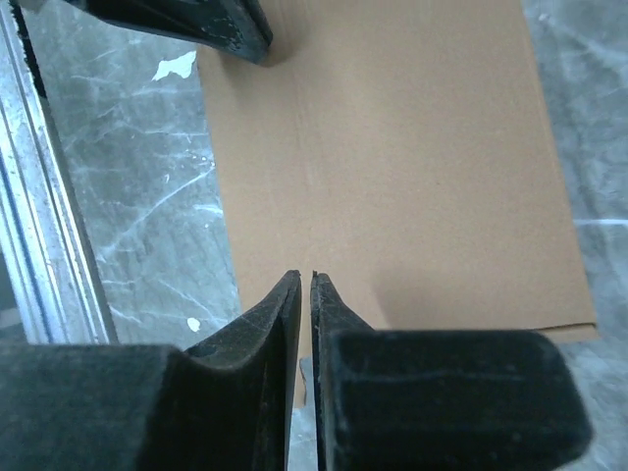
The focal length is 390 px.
The Euclidean distance from the point at (459, 62) to the sheet near (412, 166) measures 4.9 centimeters.
The Euclidean distance from the point at (298, 223) to the point at (210, 443) measures 15.7 centimeters.
The Euclidean distance from the point at (563, 353) to the point at (231, 52) measures 22.1 centimeters.
The Euclidean distance from the point at (261, 96) to the point at (473, 361) measures 19.6 centimeters.
The distance between the lens and the point at (563, 353) is 18.8 centimeters.
